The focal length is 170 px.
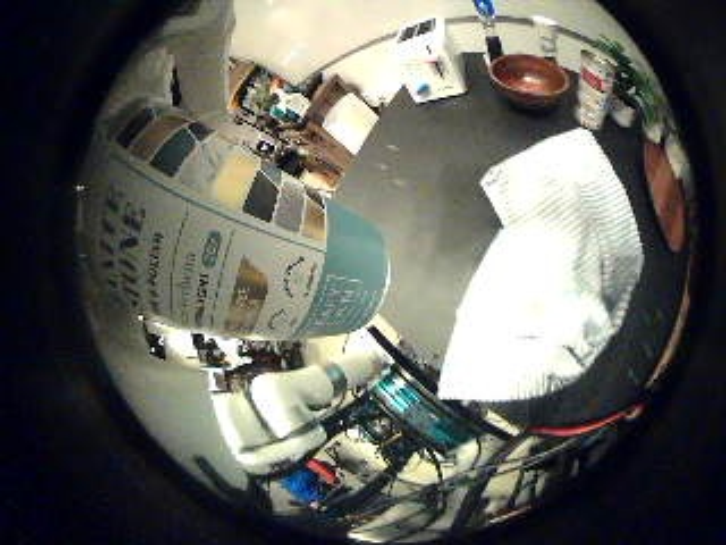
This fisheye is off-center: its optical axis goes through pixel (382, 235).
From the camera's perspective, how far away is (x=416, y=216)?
0.382 m

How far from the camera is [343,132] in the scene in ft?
3.047

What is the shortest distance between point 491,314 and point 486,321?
1.4 centimetres

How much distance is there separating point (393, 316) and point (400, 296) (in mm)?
49

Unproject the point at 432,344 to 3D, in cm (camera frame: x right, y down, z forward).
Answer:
(8.9, 22.6, 29.1)

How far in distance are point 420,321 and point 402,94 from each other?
704 millimetres

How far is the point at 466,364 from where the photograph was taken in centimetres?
23.6

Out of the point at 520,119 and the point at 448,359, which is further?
the point at 520,119

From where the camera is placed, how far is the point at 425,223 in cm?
36.5

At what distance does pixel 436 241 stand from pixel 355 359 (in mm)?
368

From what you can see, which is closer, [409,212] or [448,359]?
[448,359]

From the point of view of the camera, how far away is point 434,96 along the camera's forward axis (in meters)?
0.414

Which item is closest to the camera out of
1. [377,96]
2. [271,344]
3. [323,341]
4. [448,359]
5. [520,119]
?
[448,359]

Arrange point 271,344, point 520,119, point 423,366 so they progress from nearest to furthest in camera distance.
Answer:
point 520,119
point 423,366
point 271,344

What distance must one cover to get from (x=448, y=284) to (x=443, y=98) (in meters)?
0.506

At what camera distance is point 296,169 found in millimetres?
2503

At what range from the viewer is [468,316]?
265 millimetres

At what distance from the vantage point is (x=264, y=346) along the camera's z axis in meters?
1.855

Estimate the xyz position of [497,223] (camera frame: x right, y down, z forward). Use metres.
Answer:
(0.204, -0.010, 0.281)

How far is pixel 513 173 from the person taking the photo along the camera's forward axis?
263mm

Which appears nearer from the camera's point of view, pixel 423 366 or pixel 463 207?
pixel 463 207

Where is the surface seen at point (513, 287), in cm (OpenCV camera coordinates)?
(21.1, 9.7, 23.4)

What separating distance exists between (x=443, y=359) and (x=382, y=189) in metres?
0.422
